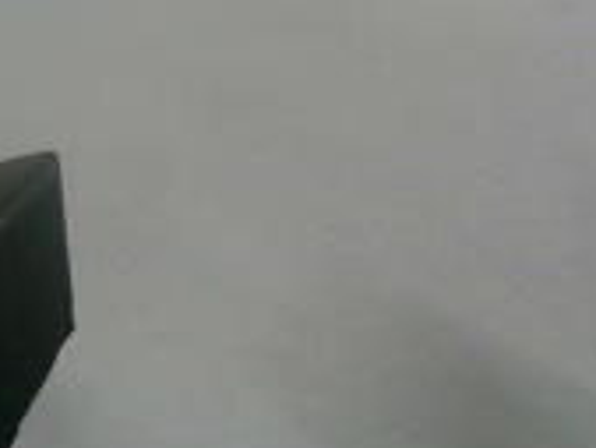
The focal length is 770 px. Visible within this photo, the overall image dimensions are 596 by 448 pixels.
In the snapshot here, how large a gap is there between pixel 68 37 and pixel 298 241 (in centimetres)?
7.5

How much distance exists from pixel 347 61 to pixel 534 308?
0.215 ft

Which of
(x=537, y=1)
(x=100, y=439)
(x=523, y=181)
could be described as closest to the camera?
(x=100, y=439)

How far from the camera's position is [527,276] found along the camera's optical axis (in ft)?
0.458

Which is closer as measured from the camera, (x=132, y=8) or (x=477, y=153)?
(x=477, y=153)

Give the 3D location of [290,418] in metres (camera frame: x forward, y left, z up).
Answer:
(0.130, 0.001, -0.032)

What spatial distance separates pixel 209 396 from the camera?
0.132 m

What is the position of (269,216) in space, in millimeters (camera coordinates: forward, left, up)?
(148, 5, 2)

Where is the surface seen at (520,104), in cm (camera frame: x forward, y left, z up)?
(15.8, -4.6, 2.5)

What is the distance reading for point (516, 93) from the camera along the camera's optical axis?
0.524ft

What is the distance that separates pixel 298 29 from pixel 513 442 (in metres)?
0.097

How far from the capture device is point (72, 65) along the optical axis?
0.551 ft

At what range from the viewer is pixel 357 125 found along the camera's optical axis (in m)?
0.157

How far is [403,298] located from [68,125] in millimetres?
78

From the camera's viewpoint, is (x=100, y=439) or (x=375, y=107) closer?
(x=100, y=439)

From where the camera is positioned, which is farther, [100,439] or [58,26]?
[58,26]

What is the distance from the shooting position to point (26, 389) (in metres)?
0.086

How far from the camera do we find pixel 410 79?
0.162 metres

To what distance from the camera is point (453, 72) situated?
0.163 m

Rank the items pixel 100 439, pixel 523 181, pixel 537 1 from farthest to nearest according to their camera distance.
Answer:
pixel 537 1, pixel 523 181, pixel 100 439

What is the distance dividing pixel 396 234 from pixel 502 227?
20 mm

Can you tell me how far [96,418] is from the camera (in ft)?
0.429

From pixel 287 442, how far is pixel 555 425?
44 mm
